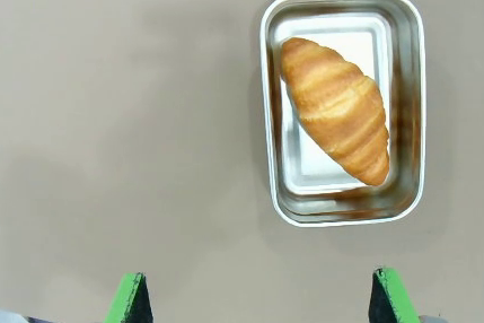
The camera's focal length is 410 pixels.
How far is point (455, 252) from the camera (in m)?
0.39
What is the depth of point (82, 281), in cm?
42.2
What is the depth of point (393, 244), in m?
0.39
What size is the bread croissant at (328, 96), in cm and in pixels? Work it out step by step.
Actual size ≈ 12.0 cm
Edge pixels: (282, 54), (387, 151)
Apparent size = sqrt((387 - 282)^2 + (151 - 54)^2) = 143 px
